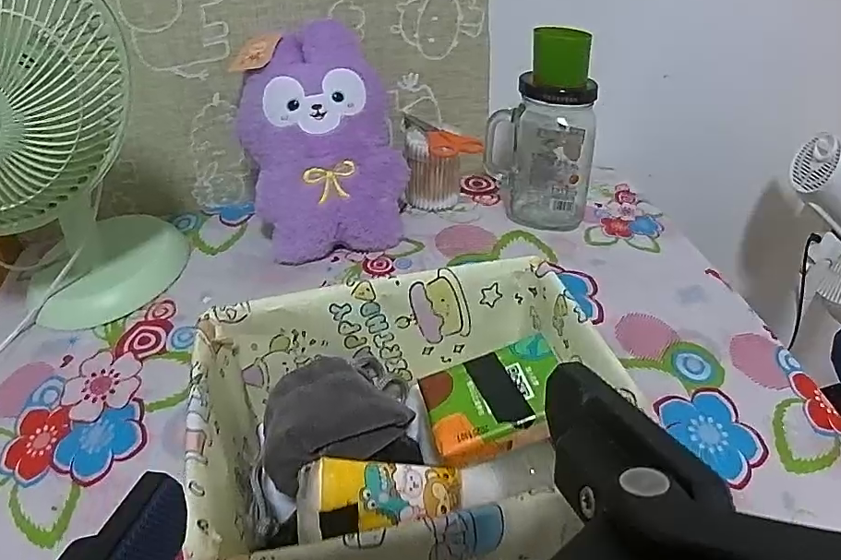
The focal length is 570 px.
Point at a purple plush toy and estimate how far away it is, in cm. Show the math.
Position in the image: (313, 111)
Edge pixels: (252, 158), (387, 126)
Apparent size = sqrt((387 - 252)^2 + (158 - 126)^2) = 139 px
Real size: about 12.3 cm
Depth = focal length * real size / apparent size = 570 * 12.3 / 139 = 50.4 cm
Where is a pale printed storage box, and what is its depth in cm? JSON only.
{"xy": [421, 323], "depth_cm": 32.0}
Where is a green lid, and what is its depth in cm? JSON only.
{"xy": [559, 48], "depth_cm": 42.8}
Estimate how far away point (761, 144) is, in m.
0.665
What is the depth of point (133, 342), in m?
0.425
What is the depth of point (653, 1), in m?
0.526
